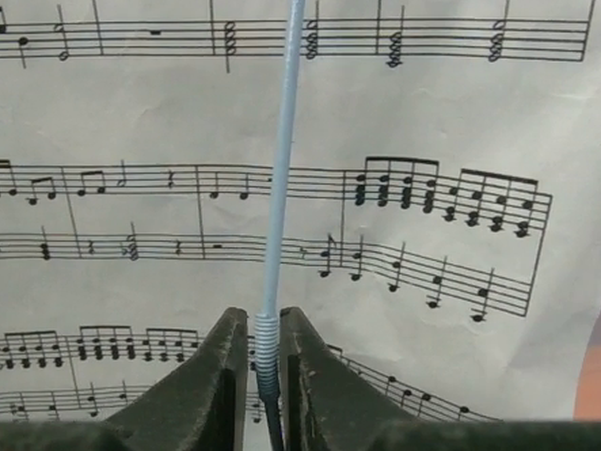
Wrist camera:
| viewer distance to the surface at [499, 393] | 13.4cm |
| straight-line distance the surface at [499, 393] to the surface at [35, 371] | 12.5cm |
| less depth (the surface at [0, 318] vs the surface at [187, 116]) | the surface at [187, 116] |
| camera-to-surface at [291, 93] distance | 11.9cm |
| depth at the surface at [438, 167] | 12.4cm |
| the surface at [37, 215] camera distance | 14.6cm |
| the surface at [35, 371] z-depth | 16.3cm |
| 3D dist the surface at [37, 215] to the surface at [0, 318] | 3.4cm |
